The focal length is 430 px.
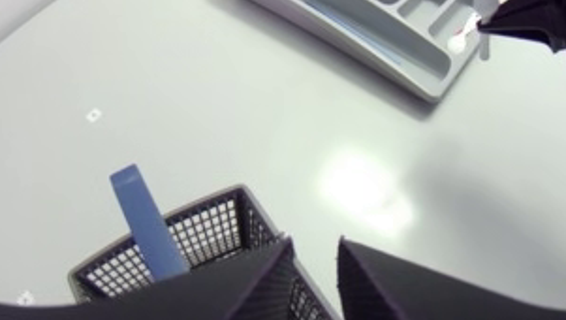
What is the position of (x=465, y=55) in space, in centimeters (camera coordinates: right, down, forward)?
(24.5, -14.1, 52.5)

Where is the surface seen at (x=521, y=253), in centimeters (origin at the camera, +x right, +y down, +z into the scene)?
(26.2, 10.6, 41.1)

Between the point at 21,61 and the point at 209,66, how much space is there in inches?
11.50

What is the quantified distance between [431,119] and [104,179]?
0.392m

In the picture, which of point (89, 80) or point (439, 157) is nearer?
point (439, 157)

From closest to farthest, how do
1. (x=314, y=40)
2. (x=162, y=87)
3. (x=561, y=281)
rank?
(x=561, y=281), (x=162, y=87), (x=314, y=40)

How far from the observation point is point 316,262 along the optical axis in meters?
0.404

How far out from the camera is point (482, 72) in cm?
55.4

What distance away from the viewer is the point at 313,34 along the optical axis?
0.571m

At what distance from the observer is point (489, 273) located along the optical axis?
39.9 centimetres

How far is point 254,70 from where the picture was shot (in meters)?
0.531

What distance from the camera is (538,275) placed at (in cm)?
39.7

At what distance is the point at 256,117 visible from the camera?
49.3cm

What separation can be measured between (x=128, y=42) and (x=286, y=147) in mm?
279

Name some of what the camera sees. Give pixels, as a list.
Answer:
- basket [209, 223]

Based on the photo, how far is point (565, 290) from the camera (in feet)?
1.267

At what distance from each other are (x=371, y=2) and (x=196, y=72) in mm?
253

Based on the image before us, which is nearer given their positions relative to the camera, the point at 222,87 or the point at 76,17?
the point at 222,87
